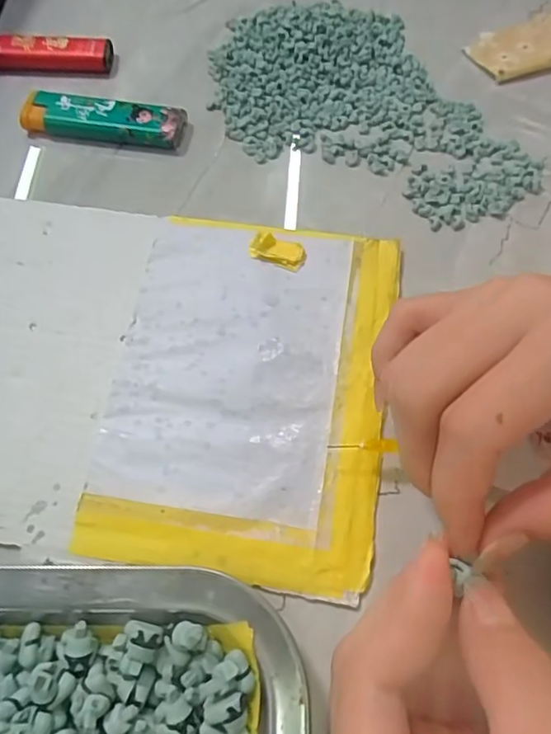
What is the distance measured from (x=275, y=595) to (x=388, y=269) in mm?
143

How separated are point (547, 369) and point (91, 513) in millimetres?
160

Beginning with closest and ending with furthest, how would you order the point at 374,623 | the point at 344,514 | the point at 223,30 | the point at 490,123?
the point at 374,623, the point at 344,514, the point at 490,123, the point at 223,30

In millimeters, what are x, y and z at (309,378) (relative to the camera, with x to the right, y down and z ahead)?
(14, 4, 233)

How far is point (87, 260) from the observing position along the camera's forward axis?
0.26 metres

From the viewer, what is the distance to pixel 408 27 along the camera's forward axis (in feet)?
1.08

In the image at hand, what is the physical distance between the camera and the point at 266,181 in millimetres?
282

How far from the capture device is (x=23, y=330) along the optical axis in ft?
0.81

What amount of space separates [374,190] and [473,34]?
131 mm

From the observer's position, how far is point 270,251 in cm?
25.6

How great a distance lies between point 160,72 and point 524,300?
0.833 ft

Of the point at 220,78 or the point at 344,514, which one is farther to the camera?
the point at 220,78

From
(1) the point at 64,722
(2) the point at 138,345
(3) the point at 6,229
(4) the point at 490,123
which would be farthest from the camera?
(4) the point at 490,123

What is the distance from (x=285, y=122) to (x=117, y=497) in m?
0.20

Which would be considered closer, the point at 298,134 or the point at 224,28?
the point at 298,134

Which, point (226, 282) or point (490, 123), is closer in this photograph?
point (226, 282)

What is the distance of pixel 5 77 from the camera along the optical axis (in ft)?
1.04

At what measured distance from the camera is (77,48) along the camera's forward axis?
312 mm

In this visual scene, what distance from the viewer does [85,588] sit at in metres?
0.18

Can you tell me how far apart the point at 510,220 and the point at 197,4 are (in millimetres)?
225

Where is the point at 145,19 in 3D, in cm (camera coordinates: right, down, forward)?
(-7.6, -20.3, 33.7)

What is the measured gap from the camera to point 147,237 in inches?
10.39

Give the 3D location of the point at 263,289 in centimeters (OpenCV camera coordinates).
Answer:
(-0.5, -3.3, 24.9)
